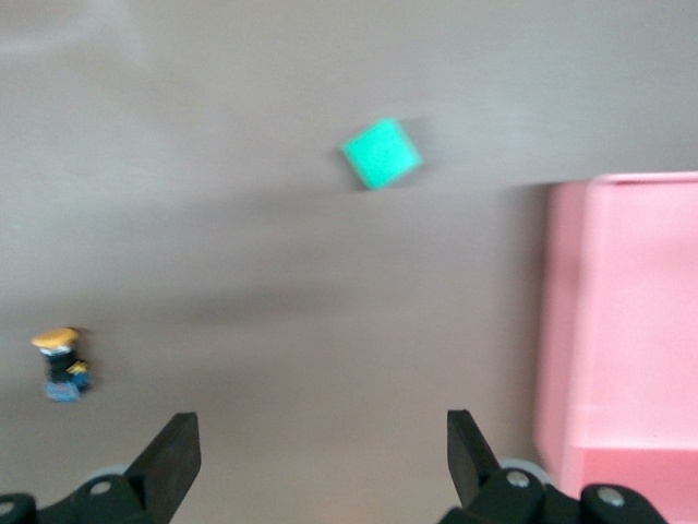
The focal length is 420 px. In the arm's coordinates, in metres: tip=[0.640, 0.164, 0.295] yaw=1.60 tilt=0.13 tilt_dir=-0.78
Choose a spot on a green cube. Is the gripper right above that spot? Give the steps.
Green cube: at (382, 153)
Where the gripper would land: (365, 262)
Offset right in the image ≈ 0.019 m
Offset up in the image ≈ 0.110 m
Image right, in the arm's axes = (cos(yaw), sin(yaw)) = (cos(1.60), sin(1.60)) = (-0.029, 1.000)
Image up, in the arm's axes = (-sin(yaw), cos(yaw)) = (-1.000, -0.029)
Move = offset right × image right + offset up × image up = 0.019 × (-0.029, 1.000) + 0.110 × (-1.000, -0.029) = (-0.111, 0.016) m
Target = tip + move = (0.640, 0.164) + (-0.111, 0.016) = (0.529, 0.180) m
Distance to move = √((-0.111)² + 0.016²) = 0.112 m
Lined up (within 0.02 m)? 0.112 ≥ 0.02, so no
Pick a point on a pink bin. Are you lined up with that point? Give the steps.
Pink bin: at (616, 404)
Where the gripper would land: (365, 262)
Offset right in the image ≈ 0.283 m
Offset up in the image ≈ -0.164 m
Image right, in the arm's axes = (cos(yaw), sin(yaw)) = (cos(1.60), sin(1.60)) = (-0.029, 1.000)
Image up, in the arm's axes = (-sin(yaw), cos(yaw)) = (-1.000, -0.029)
Move = offset right × image right + offset up × image up = 0.283 × (-0.029, 1.000) + (-0.164) × (-1.000, -0.029) = (0.156, 0.288) m
Target = tip + move = (0.640, 0.164) + (0.156, 0.288) = (0.796, 0.452) m
Distance to move = √(0.156² + 0.288²) = 0.328 m
Lined up (within 0.02 m)? 0.328 ≥ 0.02, so no
